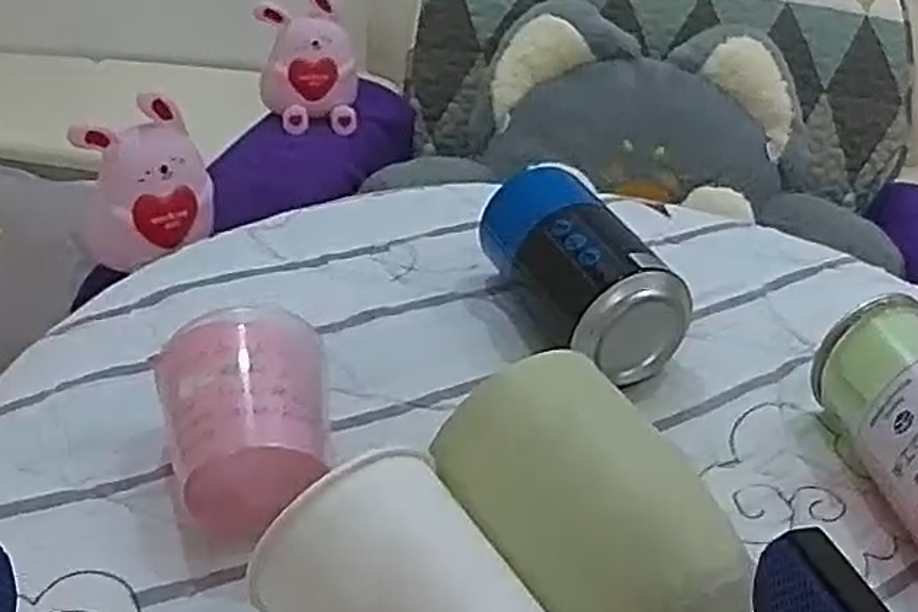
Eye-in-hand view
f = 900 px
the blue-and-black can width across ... 0.06 m
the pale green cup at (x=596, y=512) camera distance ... 0.25 m
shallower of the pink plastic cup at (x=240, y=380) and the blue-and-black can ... the pink plastic cup
